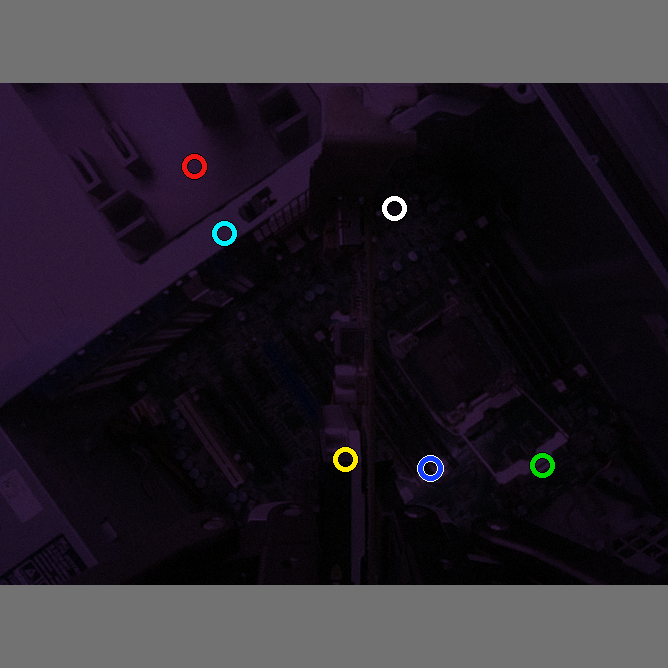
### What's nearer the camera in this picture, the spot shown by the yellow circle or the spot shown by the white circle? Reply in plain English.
That would be the spot shown by the yellow circle.

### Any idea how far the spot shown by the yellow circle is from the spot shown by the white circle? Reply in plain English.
I get 30 cm.

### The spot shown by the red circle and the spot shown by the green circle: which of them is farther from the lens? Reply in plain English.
The spot shown by the red circle.

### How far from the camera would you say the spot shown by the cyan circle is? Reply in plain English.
Maybe 23 cm.

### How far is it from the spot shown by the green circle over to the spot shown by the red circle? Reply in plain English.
36 cm

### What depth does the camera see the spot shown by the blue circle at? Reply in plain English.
39 cm, roughly.

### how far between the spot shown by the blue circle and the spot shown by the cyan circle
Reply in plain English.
Roughly 26 cm.

